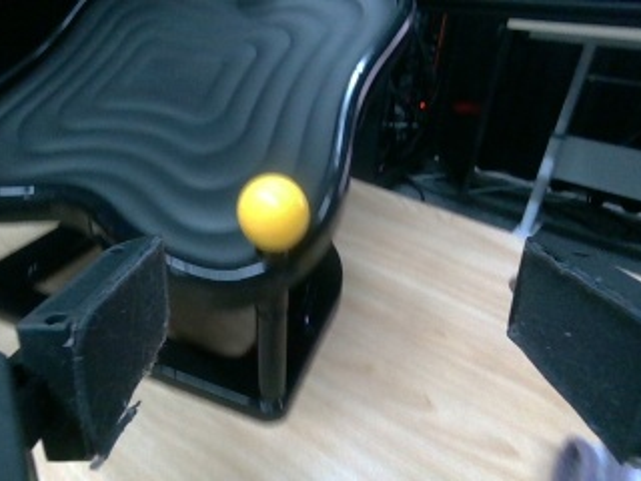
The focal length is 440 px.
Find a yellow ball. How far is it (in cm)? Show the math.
Pixel: (273, 215)
Edges: (273, 175), (273, 251)
Apparent size = 251 - 175 = 76 px
Real size ~ 3.2 cm
Distance = focal length * real size / apparent size = 440 * 3.2 / 76 = 18.5 cm
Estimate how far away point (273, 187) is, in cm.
18.2
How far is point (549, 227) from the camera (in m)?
1.662
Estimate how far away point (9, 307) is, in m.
0.308
